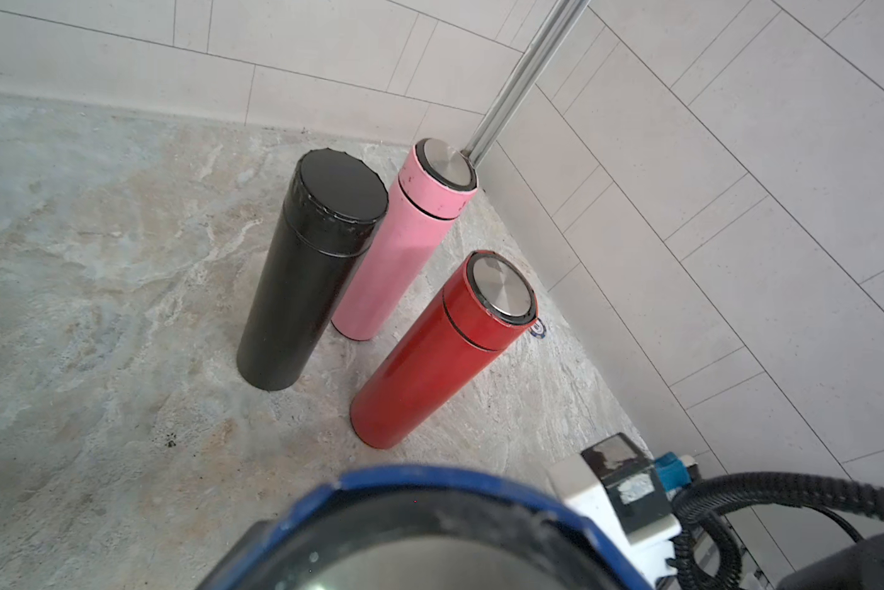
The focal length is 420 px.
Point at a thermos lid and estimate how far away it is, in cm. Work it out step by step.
Location: (336, 203)
Edges: (312, 246), (356, 158)
Span in the image = sqrt((356 - 312)^2 + (246 - 158)^2) = 98 px
True span ≈ 6.4 cm
Depth = focal length * true span / span in the image = 420 * 6.4 / 98 = 27.4 cm
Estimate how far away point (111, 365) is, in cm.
35.1
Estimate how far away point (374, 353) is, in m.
0.482
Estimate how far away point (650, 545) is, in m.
0.196
